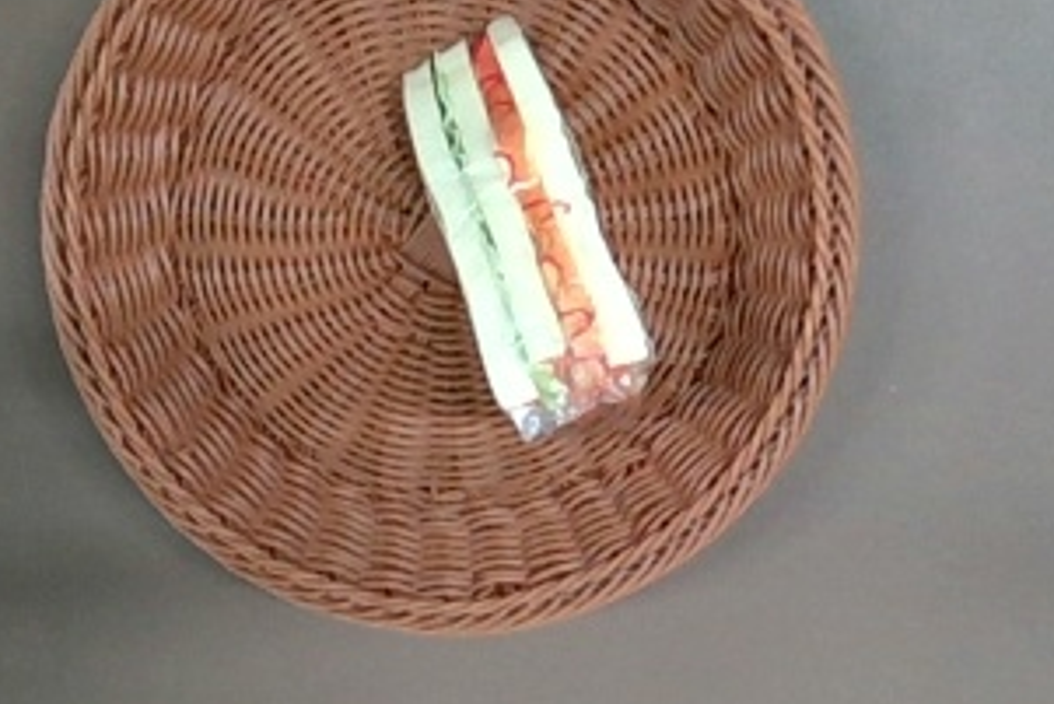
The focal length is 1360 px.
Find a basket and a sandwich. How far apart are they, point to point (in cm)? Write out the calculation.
Basket: pixel (232, 232), depth ≈ 53.6 cm
Sandwich: pixel (523, 232), depth ≈ 44.9 cm
Difference in the image plane ≈ 11.3 cm
Depth difference = 53.6 - 44.9 = 8.7 cm
Straight-line distance = √(difference in the image plane² + depth difference²) = √(11.3² + 8.7²) = 14.3 cm
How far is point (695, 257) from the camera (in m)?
0.529
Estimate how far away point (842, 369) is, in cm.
55.0
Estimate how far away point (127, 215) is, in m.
0.520
